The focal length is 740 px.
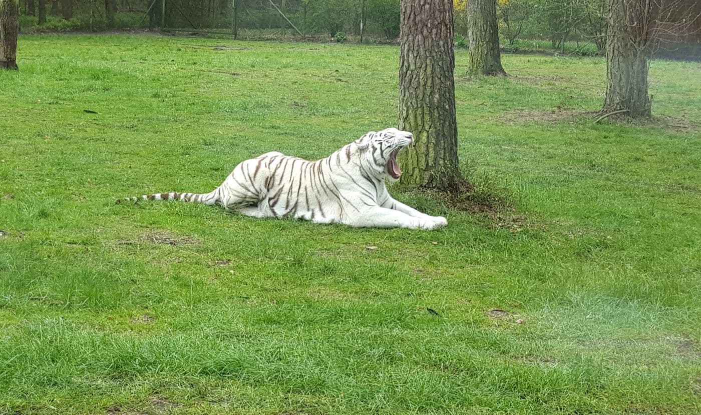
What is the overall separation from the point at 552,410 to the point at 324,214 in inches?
169

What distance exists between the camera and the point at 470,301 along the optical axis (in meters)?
5.45

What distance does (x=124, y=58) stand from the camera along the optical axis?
21172mm

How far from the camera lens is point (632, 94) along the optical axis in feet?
48.6

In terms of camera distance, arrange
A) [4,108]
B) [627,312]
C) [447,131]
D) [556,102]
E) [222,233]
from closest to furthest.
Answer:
[627,312]
[222,233]
[447,131]
[4,108]
[556,102]

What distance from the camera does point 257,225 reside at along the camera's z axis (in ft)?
24.6

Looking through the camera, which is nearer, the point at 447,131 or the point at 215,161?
the point at 447,131

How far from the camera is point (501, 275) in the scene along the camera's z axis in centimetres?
614

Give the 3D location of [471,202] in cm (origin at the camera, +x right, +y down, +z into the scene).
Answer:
(137, -5, 835)

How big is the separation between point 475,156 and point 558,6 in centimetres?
2082

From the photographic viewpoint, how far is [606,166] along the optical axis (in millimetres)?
11352

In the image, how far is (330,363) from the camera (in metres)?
4.16

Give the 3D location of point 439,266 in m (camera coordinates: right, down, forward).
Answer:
(0.76, 0.51, 6.35)

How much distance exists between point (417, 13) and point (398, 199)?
6.86ft

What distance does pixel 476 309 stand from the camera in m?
5.28

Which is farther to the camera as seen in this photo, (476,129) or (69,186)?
(476,129)

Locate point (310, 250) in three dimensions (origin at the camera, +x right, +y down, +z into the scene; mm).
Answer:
(-355, 386, 6598)

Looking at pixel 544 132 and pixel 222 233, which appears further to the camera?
pixel 544 132

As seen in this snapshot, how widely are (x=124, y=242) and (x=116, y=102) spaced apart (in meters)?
9.13

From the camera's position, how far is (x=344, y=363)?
4195 millimetres

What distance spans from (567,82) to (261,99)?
9698mm

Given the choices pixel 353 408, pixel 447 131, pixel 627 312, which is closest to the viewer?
pixel 353 408

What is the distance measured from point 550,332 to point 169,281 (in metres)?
2.75
